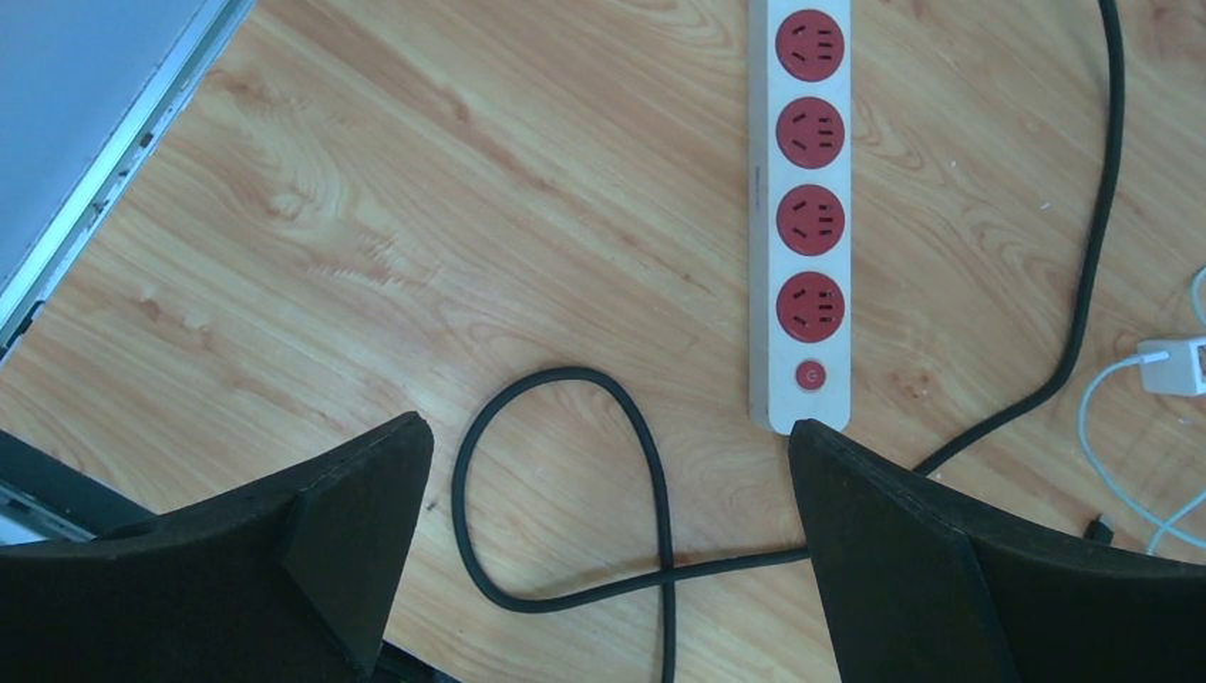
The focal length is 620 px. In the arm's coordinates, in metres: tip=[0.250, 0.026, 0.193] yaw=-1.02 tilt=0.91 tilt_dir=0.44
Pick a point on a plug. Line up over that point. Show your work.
Plug: pixel (1174, 376)
Spot straight below the gripper: (568, 389)
Error right in the image ~ 0.352 m
Error up in the image ~ 0.011 m
Image right, in the arm's axes = (cos(yaw), sin(yaw)) = (cos(-1.02), sin(-1.02)) = (0.523, -0.852)
Image up, in the arm's axes = (-sin(yaw), cos(yaw)) = (0.852, 0.523)
Move = error right * image right + error up * image up = 0.352 * (0.523, -0.852) + 0.011 * (0.852, 0.523) = (0.193, -0.294) m
Target = tip + move = (0.250, 0.026) + (0.193, -0.294) = (0.443, -0.268) m
Distance to move = sqrt(0.193**2 + (-0.294)**2) = 0.352 m
Lined up already (within 0.02 m)? 0.352 >= 0.02, so no
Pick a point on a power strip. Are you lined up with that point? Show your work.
Power strip: pixel (801, 64)
Spot straight below the gripper: (568, 389)
Error right in the image ~ 0.114 m
Error up in the image ~ 0.168 m
Image right, in the arm's axes = (cos(yaw), sin(yaw)) = (cos(-1.02), sin(-1.02)) = (0.523, -0.852)
Image up, in the arm's axes = (-sin(yaw), cos(yaw)) = (0.852, 0.523)
Move = error right * image right + error up * image up = 0.114 * (0.523, -0.852) + 0.168 * (0.852, 0.523) = (0.203, -0.009) m
Target = tip + move = (0.250, 0.026) + (0.203, -0.009) = (0.453, 0.017) m
Distance to move = sqrt(0.203**2 + (-0.009)**2) = 0.203 m
Lined up (within 0.02 m)? 0.203 >= 0.02, so no
